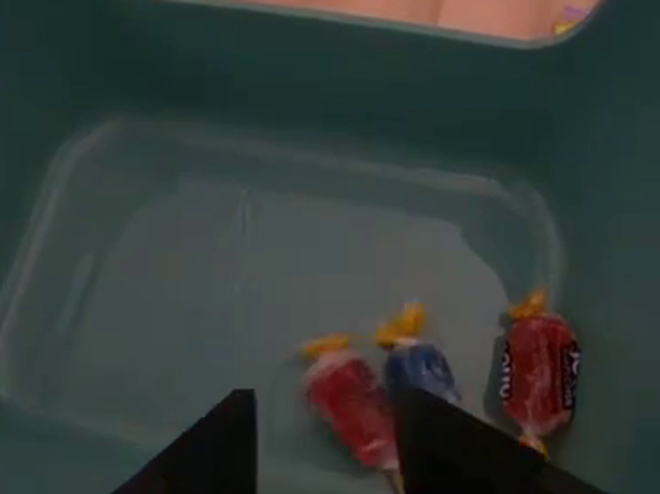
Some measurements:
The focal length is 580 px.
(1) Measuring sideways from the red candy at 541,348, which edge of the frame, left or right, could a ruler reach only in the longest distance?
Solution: left
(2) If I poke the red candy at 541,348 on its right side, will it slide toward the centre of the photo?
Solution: yes
